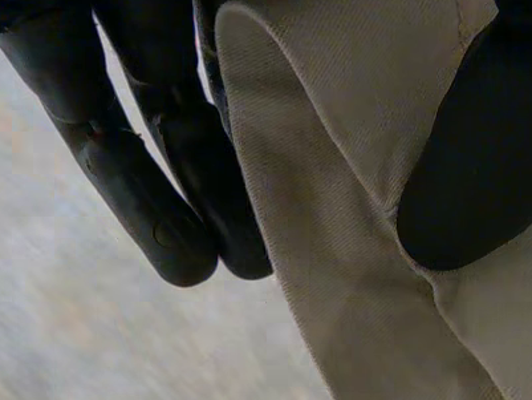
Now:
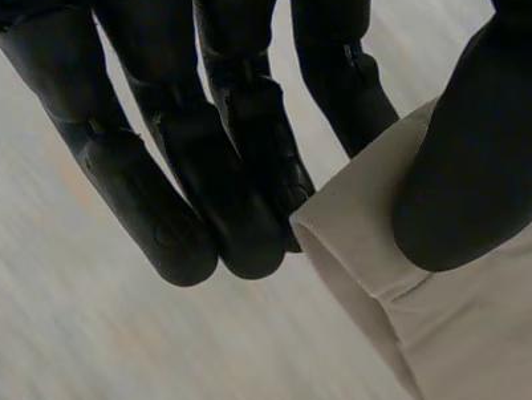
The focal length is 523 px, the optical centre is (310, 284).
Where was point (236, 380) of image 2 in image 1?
[202, 355]
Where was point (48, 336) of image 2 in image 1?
out of view
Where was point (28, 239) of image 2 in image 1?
out of view
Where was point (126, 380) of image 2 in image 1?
[69, 359]
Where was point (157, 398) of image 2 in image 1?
[106, 379]
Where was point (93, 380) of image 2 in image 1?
[29, 360]
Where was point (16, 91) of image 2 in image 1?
out of view
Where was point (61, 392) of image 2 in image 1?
out of view
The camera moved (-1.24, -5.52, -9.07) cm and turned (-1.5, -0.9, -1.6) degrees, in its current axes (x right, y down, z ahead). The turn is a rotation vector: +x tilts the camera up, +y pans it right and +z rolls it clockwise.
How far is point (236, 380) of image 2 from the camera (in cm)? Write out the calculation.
Match in image 1: (202, 355)
Lens distortion: small
With the camera's turn undone = (202, 355) rotated by (1.5, 0.9, 1.6) degrees = (209, 338)
Shift in y = 338 - 380 = -42 px
Pixels from centre = 338 - 284 = 54 px
Depth = (focal length · move down - pixels from centre · move ahead) / shift = (523 · (-5.52) - 54 · (-9.07)) / (-42) = (-2886.96 - (-489.78)) / (-42) = -2397.18 / (-42) = 57.1 cm
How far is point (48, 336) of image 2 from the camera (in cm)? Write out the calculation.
Match in image 1: out of view, so can't triangulate
Estimated depth ≈ 56.1 cm
